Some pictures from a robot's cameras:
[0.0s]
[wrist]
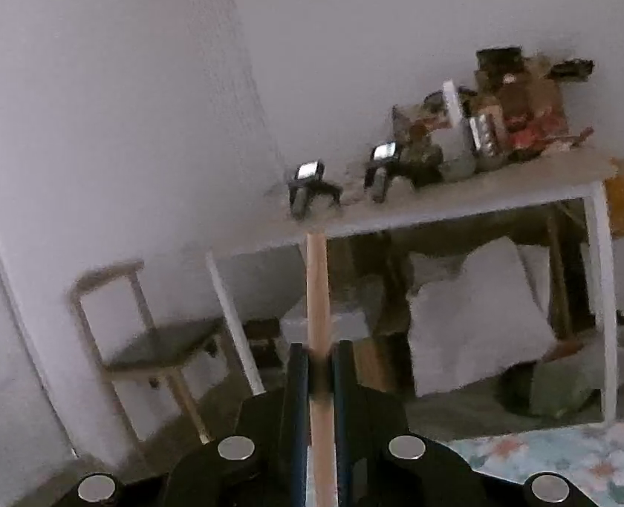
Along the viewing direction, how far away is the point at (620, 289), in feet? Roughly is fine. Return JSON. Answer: {"estimate_ft": 5}
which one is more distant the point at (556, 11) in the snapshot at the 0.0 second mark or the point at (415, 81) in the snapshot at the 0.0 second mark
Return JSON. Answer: {"estimate": "point at (415, 81) in the snapshot at the 0.0 second mark"}
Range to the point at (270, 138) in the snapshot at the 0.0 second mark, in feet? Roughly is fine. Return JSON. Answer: {"estimate_ft": 9}
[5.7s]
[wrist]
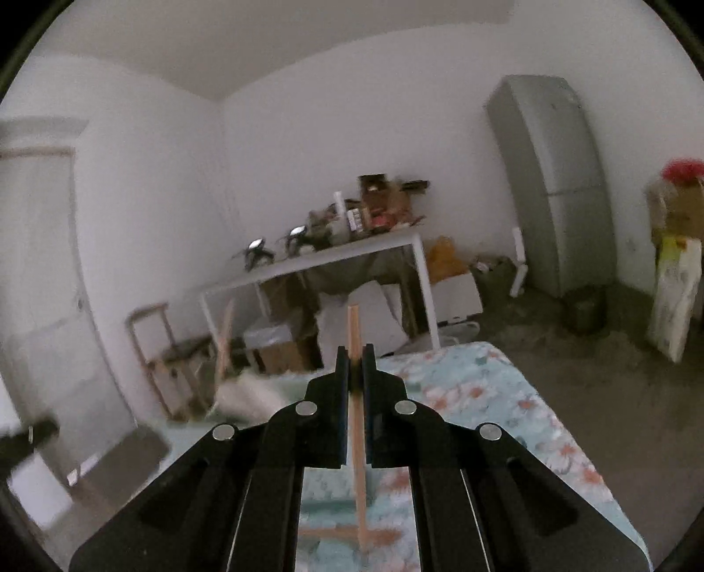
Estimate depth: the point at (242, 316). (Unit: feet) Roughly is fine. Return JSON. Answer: {"estimate_ft": 7}
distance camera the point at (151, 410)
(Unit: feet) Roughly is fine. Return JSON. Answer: {"estimate_ft": 4}
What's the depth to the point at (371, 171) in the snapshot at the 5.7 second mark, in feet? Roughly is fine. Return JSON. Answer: {"estimate_ft": 7}
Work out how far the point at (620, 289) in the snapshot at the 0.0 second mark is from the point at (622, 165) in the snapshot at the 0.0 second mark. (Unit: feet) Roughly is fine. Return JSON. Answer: {"estimate_ft": 2}
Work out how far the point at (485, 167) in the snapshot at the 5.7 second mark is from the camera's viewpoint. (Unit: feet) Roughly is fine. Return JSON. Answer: {"estimate_ft": 6}
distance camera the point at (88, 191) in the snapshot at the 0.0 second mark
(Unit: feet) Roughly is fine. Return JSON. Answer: {"estimate_ft": 6}
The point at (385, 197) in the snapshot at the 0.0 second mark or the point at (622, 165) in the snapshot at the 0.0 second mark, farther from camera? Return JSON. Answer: {"estimate": "point at (622, 165) in the snapshot at the 0.0 second mark"}
